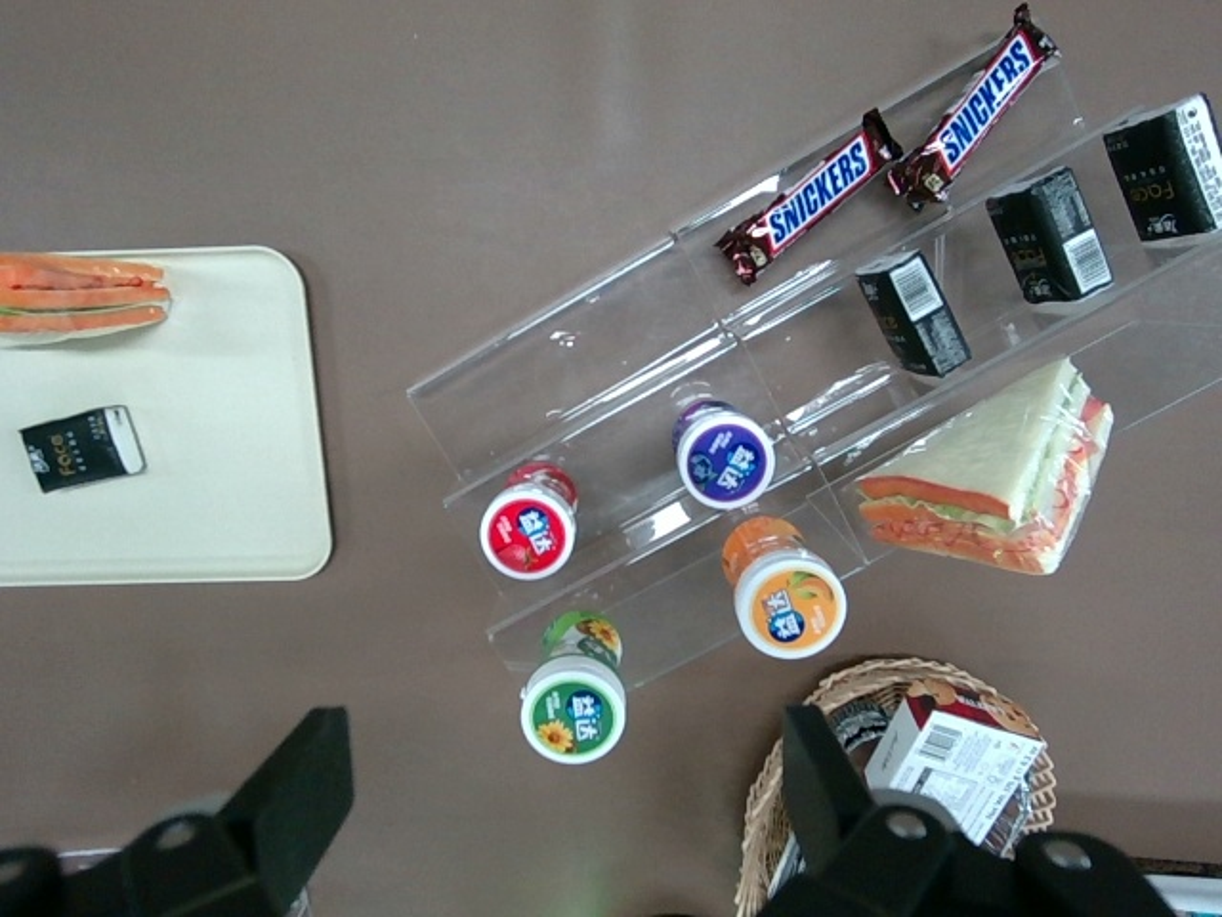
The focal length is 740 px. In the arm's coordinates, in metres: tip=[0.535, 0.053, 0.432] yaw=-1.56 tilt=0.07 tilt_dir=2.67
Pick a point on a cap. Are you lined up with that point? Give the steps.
Cap: pixel (573, 711)
Spot straight below the gripper: (626, 423)
Error right in the picture ≈ -0.024 m
Error up in the picture ≈ -0.120 m
Picture right, in the arm's axes = (cos(yaw), sin(yaw)) = (cos(-1.56), sin(-1.56)) = (0.011, -1.000)
Picture up, in the arm's axes = (-sin(yaw), cos(yaw)) = (1.000, 0.011)
Move = error right · picture right + error up · picture up = -0.024 · (0.011, -1.000) + (-0.120) · (1.000, 0.011) = (-0.120, 0.023) m
New position = tip + move = (0.535, 0.053) + (-0.120, 0.023) = (0.415, 0.076) m
Length of the move = √((-0.120)² + 0.023²) = 0.122 m
Lined up (within 0.02 m)? 0.122 ≥ 0.02, so no
